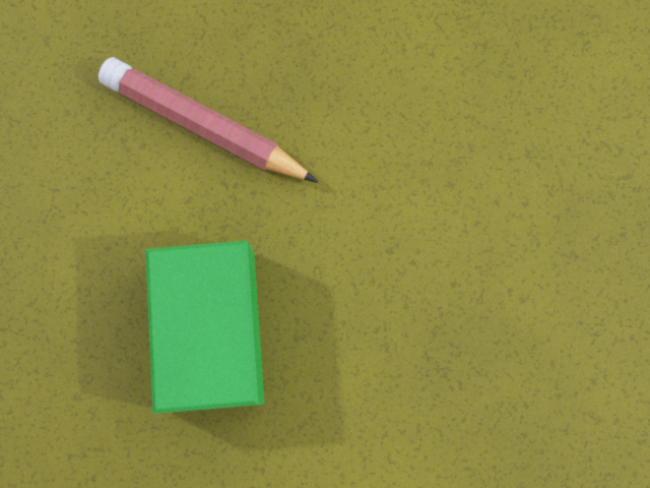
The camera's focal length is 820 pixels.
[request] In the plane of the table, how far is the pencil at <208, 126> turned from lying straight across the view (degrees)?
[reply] Approx. 29°.
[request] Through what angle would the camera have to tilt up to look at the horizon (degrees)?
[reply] Approx. 80°.
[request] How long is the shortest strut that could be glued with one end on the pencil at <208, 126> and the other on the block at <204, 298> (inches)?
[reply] Approx. 1 inch.
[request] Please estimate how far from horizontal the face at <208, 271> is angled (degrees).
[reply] Approx. 0°.
